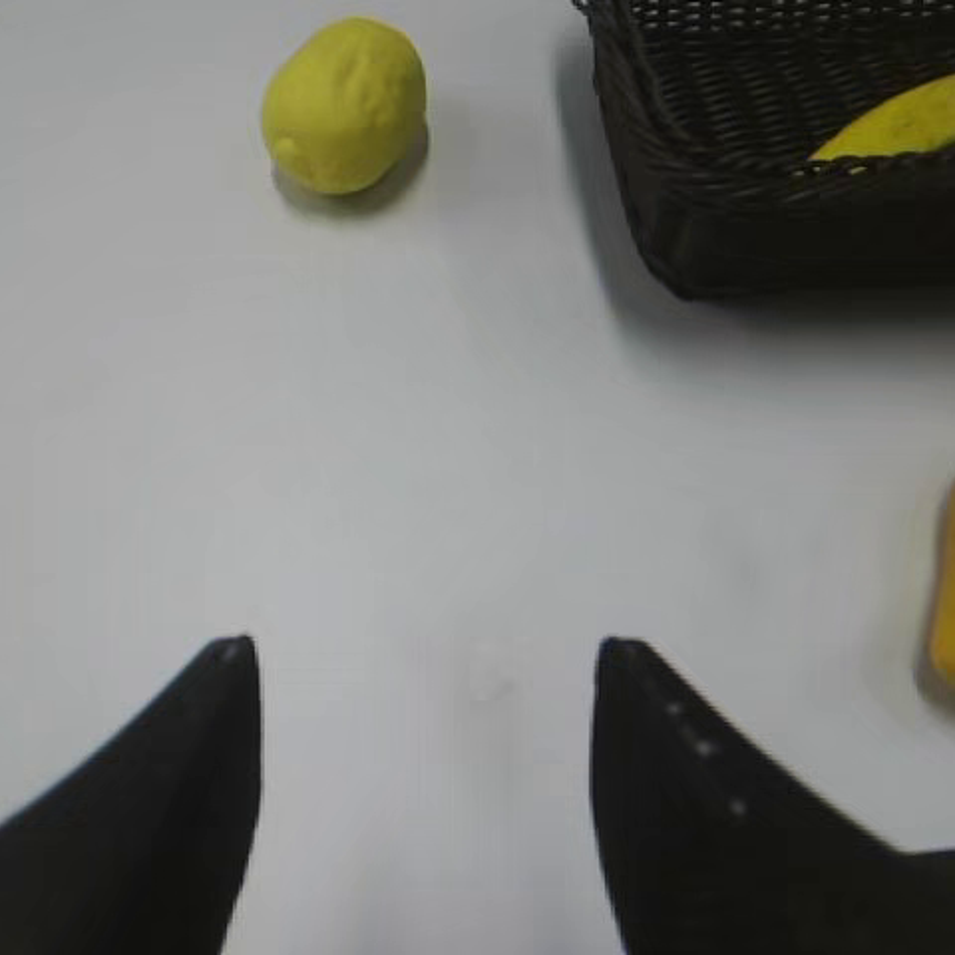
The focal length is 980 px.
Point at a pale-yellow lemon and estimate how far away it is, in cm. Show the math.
Pixel: (343, 108)
Endpoints: (283, 171), (411, 43)
Size in pixels = sqrt((411 - 283)**2 + (171 - 43)**2) = 181 px
Real size ~ 7.3 cm
Distance from the camera = focal length * real size / size in pixels = 980 * 7.3 / 181 = 39.5 cm
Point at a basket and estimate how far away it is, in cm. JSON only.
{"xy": [764, 199], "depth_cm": 32.0}
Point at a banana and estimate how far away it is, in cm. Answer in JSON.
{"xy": [944, 116], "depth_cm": 39.5}
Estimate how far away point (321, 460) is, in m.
0.371
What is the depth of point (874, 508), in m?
0.367
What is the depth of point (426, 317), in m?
0.402
